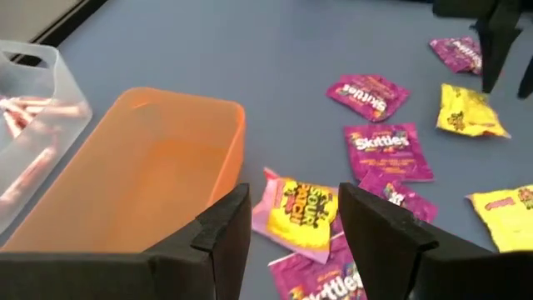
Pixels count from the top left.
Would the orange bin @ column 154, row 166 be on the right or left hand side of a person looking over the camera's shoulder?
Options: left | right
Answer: left
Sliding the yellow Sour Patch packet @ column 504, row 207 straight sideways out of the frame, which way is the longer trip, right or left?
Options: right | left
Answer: left
